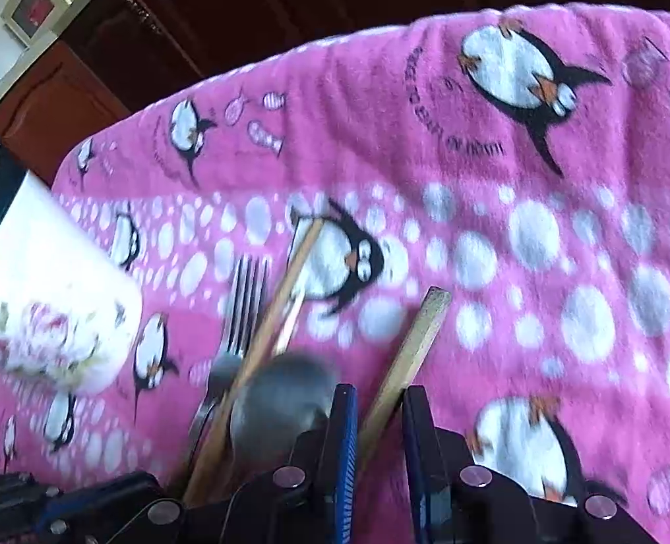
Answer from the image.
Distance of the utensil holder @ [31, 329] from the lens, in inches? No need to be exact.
7 inches
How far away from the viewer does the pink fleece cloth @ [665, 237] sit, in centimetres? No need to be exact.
10 centimetres
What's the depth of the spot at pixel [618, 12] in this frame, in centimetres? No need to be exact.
10 centimetres
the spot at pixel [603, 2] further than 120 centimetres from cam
no
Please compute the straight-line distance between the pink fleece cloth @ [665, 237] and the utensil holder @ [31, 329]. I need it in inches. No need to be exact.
11 inches
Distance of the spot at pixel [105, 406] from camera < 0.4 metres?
yes
